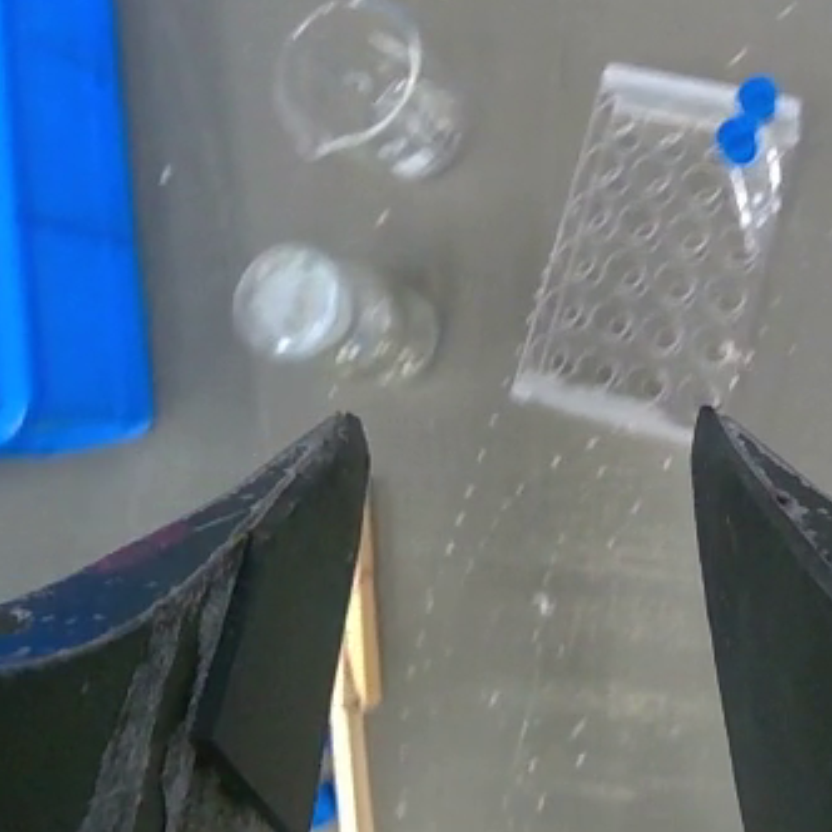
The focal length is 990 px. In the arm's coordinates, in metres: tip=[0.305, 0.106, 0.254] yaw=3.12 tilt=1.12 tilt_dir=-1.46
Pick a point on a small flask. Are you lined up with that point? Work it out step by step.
Small flask: at (306, 306)
Spot straight below the gripper: (694, 492)
Offset right in the picture ≈ -0.119 m
Offset up in the picture ≈ 0.058 m
Picture right, in the arm's axes = (cos(yaw), sin(yaw)) = (cos(3.12), sin(3.12)) = (-1.000, 0.022)
Picture up, in the arm's axes = (-sin(yaw), cos(yaw)) = (-0.022, -1.000)
Move = offset right × picture right + offset up × picture up = -0.119 × (-1.000, 0.022) + 0.058 × (-0.022, -1.000) = (0.118, -0.061) m
New position = tip + move = (0.305, 0.106) + (0.118, -0.061) = (0.423, 0.045) m
Length of the move = √(0.118² + (-0.061)²) = 0.133 m
Lined up (within 0.02 m)? 0.133 ≥ 0.02, so no
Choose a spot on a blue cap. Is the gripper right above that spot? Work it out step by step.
Blue cap: at (758, 93)
Spot straight below the gripper: (694, 492)
Offset right in the picture ≈ 0.032 m
Offset up in the picture ≈ 0.120 m
Picture right, in the arm's axes = (cos(yaw), sin(yaw)) = (cos(3.12), sin(3.12)) = (-1.000, 0.022)
Picture up, in the arm's axes = (-sin(yaw), cos(yaw)) = (-0.022, -1.000)
Move = offset right × picture right + offset up × picture up = 0.032 × (-1.000, 0.022) + 0.120 × (-0.022, -1.000) = (-0.035, -0.119) m
New position = tip + move = (0.305, 0.106) + (-0.035, -0.119) = (0.270, -0.013) m
Length of the move = √((-0.035)² + (-0.119)²) = 0.124 m
Lined up (within 0.02 m)? 0.124 ≥ 0.02, so no
